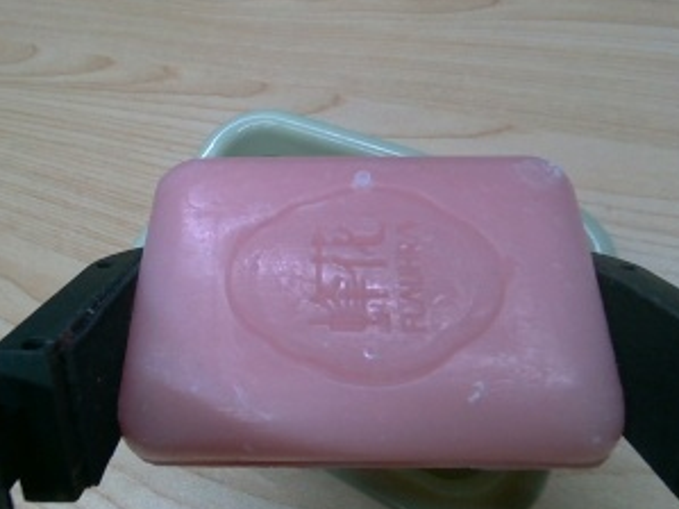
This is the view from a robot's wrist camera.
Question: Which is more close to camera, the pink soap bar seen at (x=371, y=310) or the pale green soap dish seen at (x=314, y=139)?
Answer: The pink soap bar is nearer.

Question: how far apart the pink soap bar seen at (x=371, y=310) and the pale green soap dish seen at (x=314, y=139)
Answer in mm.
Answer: Close to 90 mm.

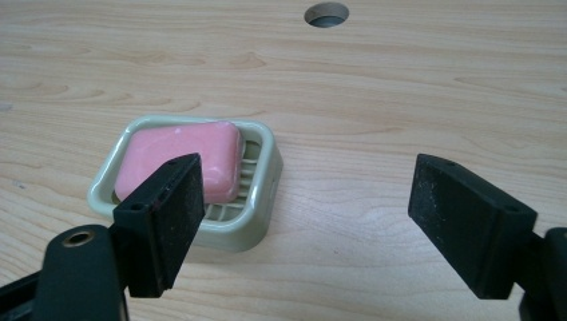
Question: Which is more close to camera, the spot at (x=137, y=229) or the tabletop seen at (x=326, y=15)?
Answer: The spot at (x=137, y=229) is nearer.

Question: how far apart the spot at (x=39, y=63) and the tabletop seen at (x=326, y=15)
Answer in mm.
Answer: Close to 352 mm.

